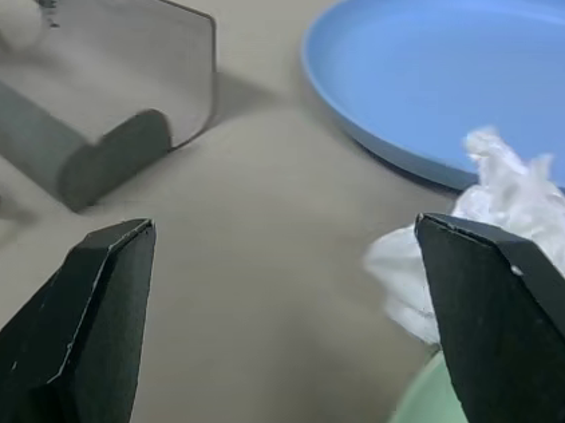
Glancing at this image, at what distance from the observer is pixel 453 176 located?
0.199m

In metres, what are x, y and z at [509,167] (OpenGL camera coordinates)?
(0.062, 0.012, -0.151)

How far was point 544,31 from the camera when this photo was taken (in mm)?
307

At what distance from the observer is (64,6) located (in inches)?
10.96

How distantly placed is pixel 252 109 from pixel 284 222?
0.254 feet

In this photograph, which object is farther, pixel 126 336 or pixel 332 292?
pixel 332 292

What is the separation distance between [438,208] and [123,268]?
0.157 m

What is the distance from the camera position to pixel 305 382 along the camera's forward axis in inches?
6.33

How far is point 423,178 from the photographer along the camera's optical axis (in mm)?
222

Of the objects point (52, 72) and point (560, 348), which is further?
point (52, 72)

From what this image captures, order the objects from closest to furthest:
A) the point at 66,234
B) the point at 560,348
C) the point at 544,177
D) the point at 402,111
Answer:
the point at 560,348
the point at 544,177
the point at 66,234
the point at 402,111

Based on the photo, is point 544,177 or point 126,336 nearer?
point 126,336

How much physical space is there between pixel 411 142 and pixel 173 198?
0.106 meters

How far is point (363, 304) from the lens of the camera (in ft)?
0.594

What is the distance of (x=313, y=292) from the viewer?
0.183 m

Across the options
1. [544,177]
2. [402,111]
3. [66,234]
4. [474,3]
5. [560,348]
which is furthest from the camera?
[474,3]

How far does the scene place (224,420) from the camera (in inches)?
6.00

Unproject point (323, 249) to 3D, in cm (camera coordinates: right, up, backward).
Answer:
(1.4, -1.4, -19.7)

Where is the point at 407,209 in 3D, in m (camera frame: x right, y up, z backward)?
(0.048, 0.001, -0.211)

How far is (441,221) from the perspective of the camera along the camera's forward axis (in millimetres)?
97

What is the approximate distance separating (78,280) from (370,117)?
0.638 ft

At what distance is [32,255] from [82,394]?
0.148 metres

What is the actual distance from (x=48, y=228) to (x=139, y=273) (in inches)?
5.14
